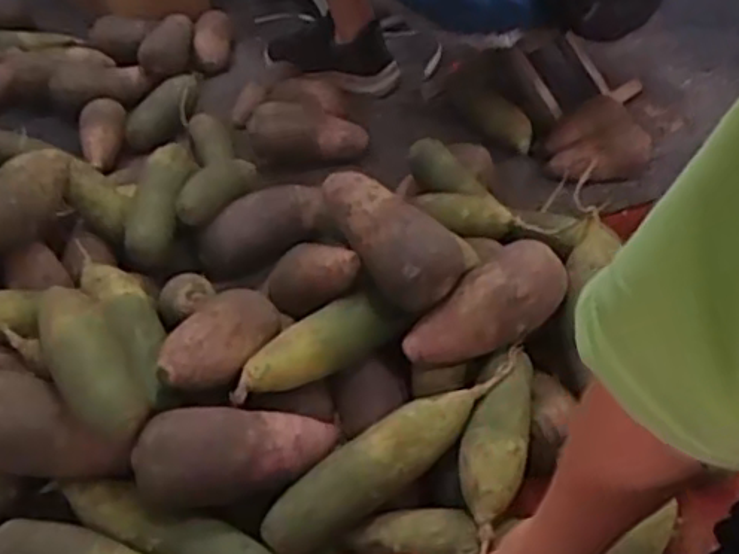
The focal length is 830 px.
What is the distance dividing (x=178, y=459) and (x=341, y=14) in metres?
0.84

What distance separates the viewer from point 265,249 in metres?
1.04

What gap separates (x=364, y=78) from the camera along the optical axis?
133.8 cm

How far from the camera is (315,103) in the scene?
1224 mm

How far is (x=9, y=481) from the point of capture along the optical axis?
74.4cm

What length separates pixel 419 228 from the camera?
741mm

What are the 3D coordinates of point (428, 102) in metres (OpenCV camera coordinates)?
(0.093, -0.275, 1.305)

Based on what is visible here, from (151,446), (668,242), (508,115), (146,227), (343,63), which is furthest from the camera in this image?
(343,63)

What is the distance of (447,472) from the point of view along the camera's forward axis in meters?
0.76

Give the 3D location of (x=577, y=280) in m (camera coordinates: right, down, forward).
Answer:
(0.203, 0.004, 0.808)

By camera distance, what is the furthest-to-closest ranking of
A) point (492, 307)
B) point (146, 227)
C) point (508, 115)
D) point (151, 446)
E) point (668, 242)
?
point (508, 115) > point (146, 227) > point (492, 307) > point (151, 446) > point (668, 242)

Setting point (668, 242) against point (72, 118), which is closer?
point (668, 242)

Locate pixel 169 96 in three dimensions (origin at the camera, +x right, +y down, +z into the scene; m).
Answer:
(-0.322, -0.291, 1.357)

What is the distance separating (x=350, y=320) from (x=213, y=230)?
12.81 inches

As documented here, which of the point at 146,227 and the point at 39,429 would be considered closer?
the point at 39,429

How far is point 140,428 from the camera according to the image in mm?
686

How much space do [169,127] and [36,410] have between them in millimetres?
739

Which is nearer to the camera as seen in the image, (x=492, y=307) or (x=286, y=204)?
(x=492, y=307)

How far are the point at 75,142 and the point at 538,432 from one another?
925 mm

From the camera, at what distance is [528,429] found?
28.43 inches

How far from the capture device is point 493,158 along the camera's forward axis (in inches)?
45.37

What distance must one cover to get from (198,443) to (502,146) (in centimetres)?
67.8

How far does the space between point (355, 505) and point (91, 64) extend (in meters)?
1.00
